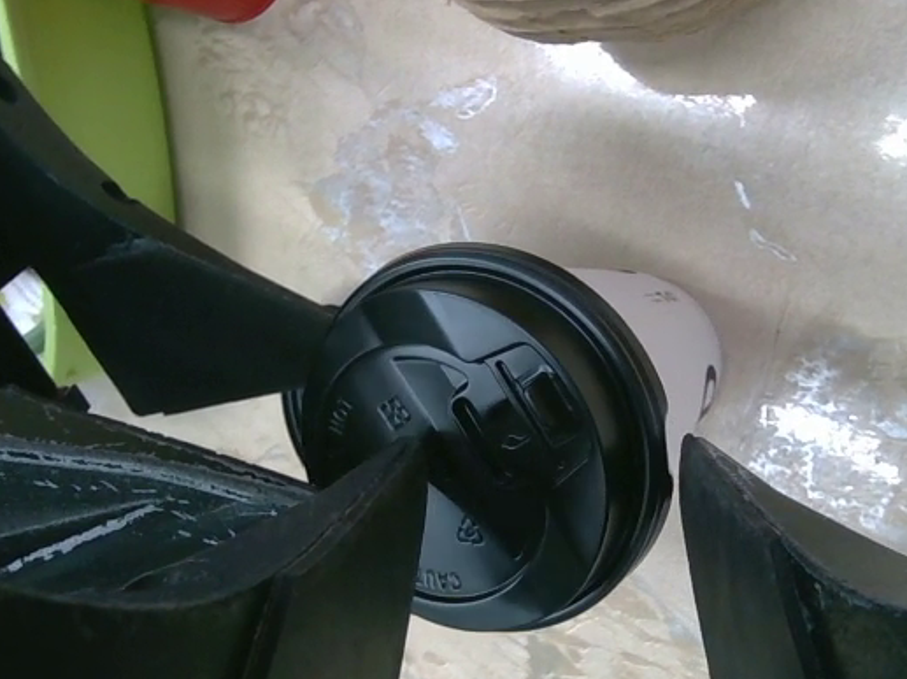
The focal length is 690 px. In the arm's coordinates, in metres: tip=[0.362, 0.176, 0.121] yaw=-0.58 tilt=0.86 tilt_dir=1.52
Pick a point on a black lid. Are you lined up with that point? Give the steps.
Black lid: pixel (478, 350)
Spot straight below the gripper: (553, 451)
Error right in the picture ~ -0.009 m
Error up in the picture ~ 0.023 m
Picture right, in the arm's axes = (cos(yaw), sin(yaw)) = (cos(-0.58), sin(-0.58)) = (0.836, -0.548)
Picture up, in the arm's axes = (-sin(yaw), cos(yaw)) = (0.548, 0.836)
Move = error right * picture right + error up * picture up = -0.009 * (0.836, -0.548) + 0.023 * (0.548, 0.836) = (0.005, 0.024) m
New position = tip + move = (0.362, 0.176) + (0.005, 0.024) = (0.367, 0.200) m
Length of the move = sqrt(0.005**2 + 0.024**2) = 0.025 m
Lined up (within 0.02 m)? 0.025 >= 0.02, so no
